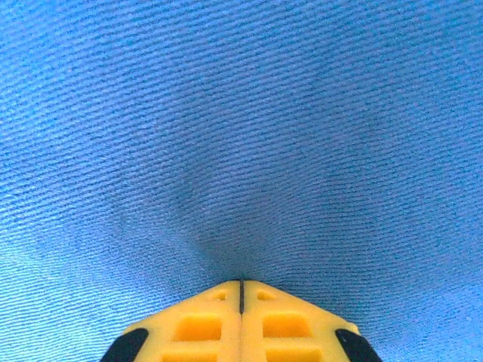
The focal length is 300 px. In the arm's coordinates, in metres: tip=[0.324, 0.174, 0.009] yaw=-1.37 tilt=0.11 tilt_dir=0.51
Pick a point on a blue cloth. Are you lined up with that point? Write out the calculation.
Blue cloth: pixel (193, 145)
Where the gripper would land: (243, 291)
Error right in the image ≈ -0.013 m
Error up in the image ≈ 0.048 m
Image right, in the arm's axes = (cos(yaw), sin(yaw)) = (cos(-1.37), sin(-1.37)) = (0.199, -0.980)
Image up, in the arm's axes = (-sin(yaw), cos(yaw)) = (0.980, 0.199)
Move = error right × image right + error up × image up = -0.013 × (0.199, -0.980) + 0.048 × (0.980, 0.199) = (0.044, 0.022) m
New position = tip + move = (0.324, 0.174) + (0.044, 0.022) = (0.368, 0.196) m
Length of the move = √(0.044² + 0.022²) = 0.049 m
Lined up (within 0.02 m)? 0.049 ≥ 0.02, so no
